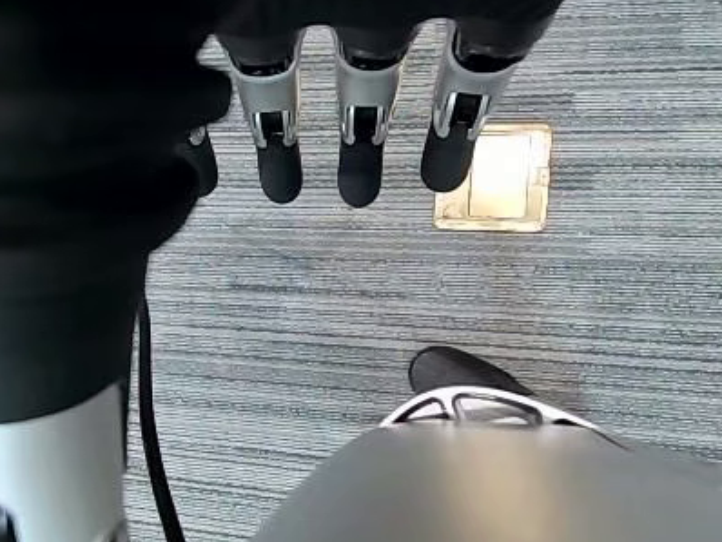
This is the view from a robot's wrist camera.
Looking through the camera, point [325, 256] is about 56.8 cm away.
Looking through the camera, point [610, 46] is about 59.0 cm away.
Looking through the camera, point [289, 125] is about 17.2 cm away.
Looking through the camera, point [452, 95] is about 16.0 cm away.
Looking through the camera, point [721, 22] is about 57.3 cm away.
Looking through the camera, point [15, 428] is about 5.7 cm away.
